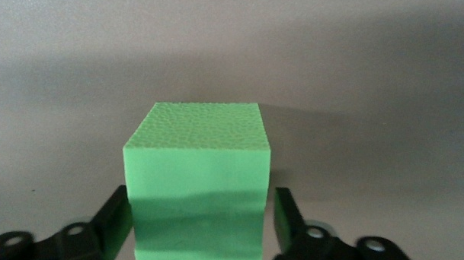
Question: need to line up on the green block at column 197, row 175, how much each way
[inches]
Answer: 0.0 inches to the left, 1.2 inches up

